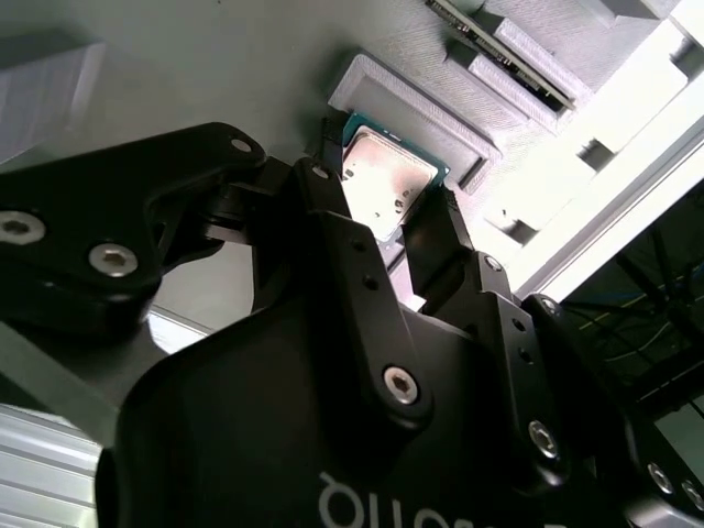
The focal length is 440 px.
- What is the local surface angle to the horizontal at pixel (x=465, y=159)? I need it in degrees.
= 14
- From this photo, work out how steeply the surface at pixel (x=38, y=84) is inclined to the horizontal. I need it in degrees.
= 88
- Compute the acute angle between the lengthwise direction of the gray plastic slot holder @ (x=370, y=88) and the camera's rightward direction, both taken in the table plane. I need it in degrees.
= 33
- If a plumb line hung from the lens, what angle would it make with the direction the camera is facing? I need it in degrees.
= 35
